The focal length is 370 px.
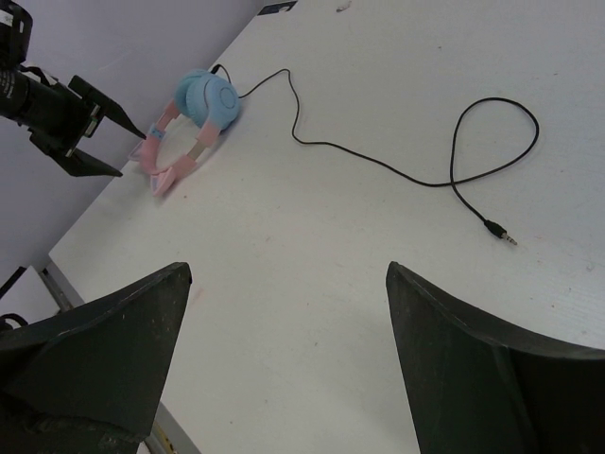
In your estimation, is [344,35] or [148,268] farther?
[344,35]

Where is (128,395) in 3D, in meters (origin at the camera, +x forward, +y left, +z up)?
(0.099, 0.047, -0.044)

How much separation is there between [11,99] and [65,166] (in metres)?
0.106

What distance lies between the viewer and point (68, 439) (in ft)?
0.249

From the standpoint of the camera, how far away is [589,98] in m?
0.334

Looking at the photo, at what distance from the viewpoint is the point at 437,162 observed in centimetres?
37.7

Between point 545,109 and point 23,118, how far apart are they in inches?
22.66

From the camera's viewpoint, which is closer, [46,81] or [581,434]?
[581,434]

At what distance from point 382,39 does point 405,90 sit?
13.8 cm

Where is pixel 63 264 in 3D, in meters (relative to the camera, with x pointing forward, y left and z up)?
(0.629, 0.410, -0.054)

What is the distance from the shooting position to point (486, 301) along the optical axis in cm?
28.4

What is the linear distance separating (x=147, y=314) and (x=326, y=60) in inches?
22.32

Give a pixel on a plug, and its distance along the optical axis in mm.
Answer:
(501,234), 303 mm

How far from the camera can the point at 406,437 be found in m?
0.260

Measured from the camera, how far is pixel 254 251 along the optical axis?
16.96 inches

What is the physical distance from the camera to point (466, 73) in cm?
42.5

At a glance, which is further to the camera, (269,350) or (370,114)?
(370,114)

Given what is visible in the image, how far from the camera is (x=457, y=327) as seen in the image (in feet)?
0.283
